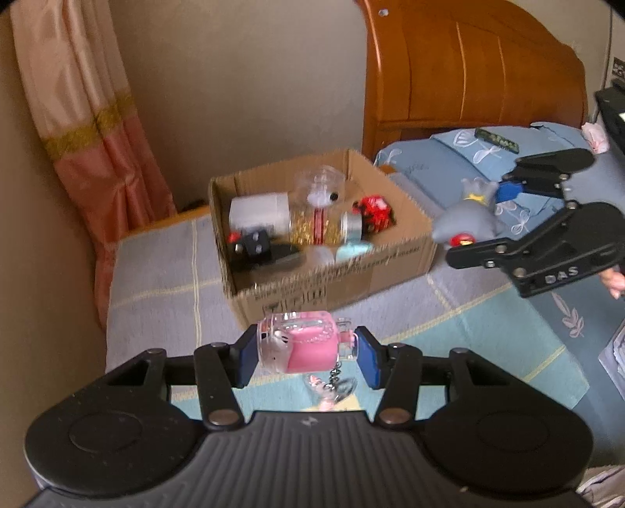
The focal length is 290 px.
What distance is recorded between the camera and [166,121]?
30.14 inches

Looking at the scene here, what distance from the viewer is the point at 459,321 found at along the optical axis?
12.78 inches

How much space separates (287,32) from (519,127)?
99.7 centimetres

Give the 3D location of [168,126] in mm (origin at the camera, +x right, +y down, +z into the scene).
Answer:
(-448, -437, 780)

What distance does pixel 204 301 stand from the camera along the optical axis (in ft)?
1.18

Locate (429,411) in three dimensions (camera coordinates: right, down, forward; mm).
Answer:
(122, 150, 249)

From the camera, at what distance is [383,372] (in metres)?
0.10

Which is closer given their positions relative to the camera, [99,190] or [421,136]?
[99,190]

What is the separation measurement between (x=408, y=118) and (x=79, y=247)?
3.362 feet

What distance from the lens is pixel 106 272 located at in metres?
0.60

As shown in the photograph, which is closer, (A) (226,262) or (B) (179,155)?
(A) (226,262)

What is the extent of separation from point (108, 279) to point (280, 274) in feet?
1.73

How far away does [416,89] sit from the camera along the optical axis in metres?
0.77

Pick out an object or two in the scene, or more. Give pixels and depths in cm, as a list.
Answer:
- grey toy [465,223]: 18.9 cm
- blue pillow [441,156]: 81.5 cm
- open cardboard box [406,258]: 32.7 cm

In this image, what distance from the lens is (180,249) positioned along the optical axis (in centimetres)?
42.2

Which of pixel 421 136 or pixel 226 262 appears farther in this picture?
pixel 421 136

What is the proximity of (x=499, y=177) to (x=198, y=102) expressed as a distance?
0.94 meters

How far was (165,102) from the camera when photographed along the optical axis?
72.3cm
